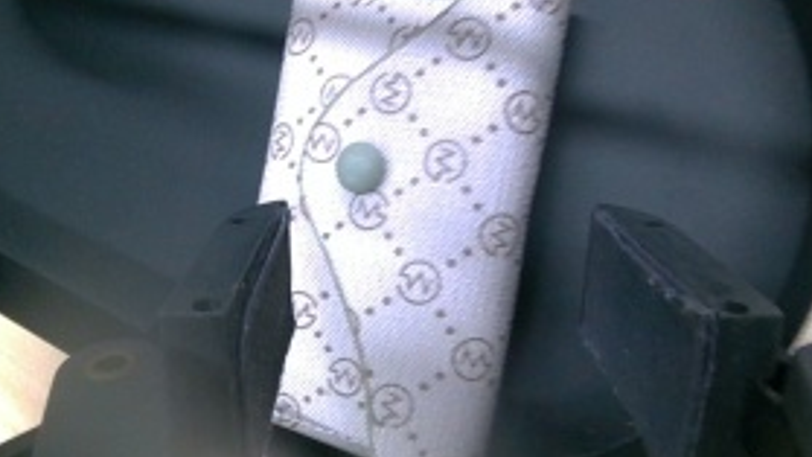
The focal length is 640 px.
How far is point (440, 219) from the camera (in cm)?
12.4
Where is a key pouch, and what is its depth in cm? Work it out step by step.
Location: (420, 71)
Opposite edges: (264, 194), (521, 242)
Apparent size = sqrt((521 - 264)^2 + (242 - 194)^2) = 261 px
Physical size ≈ 5.4 cm
Depth = focal length * physical size / apparent size = 640 * 5.4 / 261 = 13.2 cm
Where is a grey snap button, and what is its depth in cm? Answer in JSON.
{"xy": [359, 161], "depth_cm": 12.7}
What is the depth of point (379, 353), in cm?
11.2
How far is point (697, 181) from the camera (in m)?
0.129
